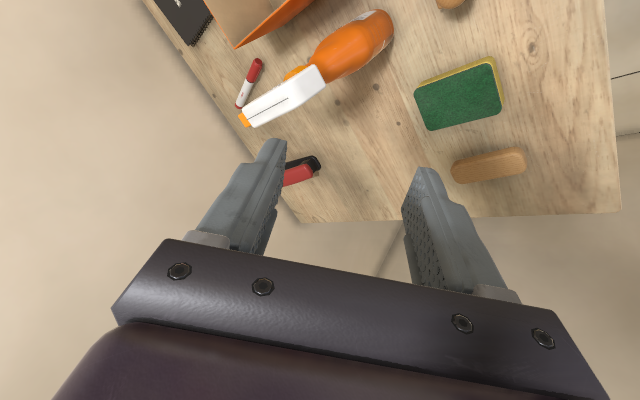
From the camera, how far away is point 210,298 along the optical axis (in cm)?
5.7

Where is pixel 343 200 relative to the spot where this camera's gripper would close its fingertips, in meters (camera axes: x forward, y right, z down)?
(0.519, 0.040, 0.014)

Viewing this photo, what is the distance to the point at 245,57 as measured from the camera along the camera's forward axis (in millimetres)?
544

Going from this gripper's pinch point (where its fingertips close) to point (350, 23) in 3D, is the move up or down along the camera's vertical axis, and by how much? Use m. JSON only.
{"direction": "up", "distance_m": 0.195}

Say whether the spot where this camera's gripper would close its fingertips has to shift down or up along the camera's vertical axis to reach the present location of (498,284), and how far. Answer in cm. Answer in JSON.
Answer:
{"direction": "down", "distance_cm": 3.8}

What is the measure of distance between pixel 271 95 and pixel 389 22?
0.211 meters

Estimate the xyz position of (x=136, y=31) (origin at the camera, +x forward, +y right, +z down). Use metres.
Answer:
(0.578, -0.367, -0.337)

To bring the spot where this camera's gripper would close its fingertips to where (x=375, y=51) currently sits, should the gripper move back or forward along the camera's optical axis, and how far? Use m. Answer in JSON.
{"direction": "forward", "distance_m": 0.195}

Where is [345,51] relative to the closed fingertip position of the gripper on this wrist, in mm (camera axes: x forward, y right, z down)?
(169, 14, -152)

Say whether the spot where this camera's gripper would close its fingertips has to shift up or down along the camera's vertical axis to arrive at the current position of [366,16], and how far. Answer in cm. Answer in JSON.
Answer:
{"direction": "up", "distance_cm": 20.9}

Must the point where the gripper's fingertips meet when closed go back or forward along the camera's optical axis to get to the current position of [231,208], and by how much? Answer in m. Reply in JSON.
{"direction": "back", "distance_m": 0.059}

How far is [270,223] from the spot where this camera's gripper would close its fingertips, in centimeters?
5.0

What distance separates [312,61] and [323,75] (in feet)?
0.064

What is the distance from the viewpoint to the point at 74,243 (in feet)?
1.594

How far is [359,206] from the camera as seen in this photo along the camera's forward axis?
0.656 metres

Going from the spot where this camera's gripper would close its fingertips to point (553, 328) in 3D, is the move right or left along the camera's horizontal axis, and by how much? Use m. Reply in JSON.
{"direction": "right", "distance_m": 0.038}

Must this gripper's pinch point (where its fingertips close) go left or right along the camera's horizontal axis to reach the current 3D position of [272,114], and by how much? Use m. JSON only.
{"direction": "left", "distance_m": 0.061}

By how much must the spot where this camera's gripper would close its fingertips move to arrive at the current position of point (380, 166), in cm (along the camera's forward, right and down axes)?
(39.5, 10.0, -5.1)

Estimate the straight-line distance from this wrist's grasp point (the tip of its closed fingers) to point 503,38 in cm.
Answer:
31.6
